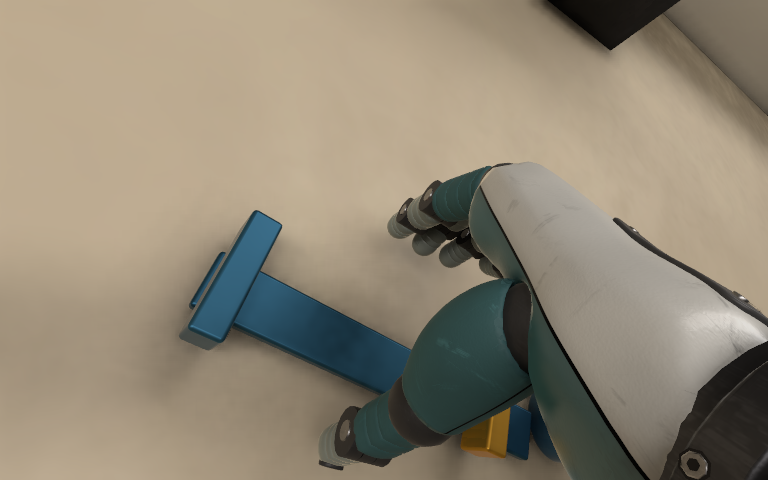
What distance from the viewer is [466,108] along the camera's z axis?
36.7 cm

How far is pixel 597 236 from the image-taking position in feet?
0.306

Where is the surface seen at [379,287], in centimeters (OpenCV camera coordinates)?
(-0.3, 2.9, 24.9)

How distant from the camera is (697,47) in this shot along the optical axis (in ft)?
3.280

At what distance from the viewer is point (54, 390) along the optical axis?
15.4 cm

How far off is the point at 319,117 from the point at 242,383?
168 millimetres

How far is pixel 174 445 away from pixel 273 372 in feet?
0.160

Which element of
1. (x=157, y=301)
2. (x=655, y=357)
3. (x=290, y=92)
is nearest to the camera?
(x=655, y=357)

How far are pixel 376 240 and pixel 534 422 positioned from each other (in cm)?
15.8

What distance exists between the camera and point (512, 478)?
255 mm

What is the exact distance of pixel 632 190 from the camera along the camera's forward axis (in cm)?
50.1

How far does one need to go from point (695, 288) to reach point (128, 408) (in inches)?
7.48

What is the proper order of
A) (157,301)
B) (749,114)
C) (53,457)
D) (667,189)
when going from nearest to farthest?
(53,457), (157,301), (667,189), (749,114)

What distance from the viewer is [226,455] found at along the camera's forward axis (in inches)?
6.95

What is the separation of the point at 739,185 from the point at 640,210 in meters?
0.463

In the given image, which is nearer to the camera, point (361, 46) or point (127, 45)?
point (127, 45)

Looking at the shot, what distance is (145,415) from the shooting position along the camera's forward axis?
166 mm

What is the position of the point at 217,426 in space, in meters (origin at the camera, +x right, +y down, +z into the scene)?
(-0.072, 0.081, 0.178)

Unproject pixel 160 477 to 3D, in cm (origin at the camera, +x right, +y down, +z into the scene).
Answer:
(-8.8, 9.3, 16.2)

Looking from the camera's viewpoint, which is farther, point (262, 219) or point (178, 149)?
point (178, 149)

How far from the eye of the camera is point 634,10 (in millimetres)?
573

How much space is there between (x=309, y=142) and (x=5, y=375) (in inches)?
7.05
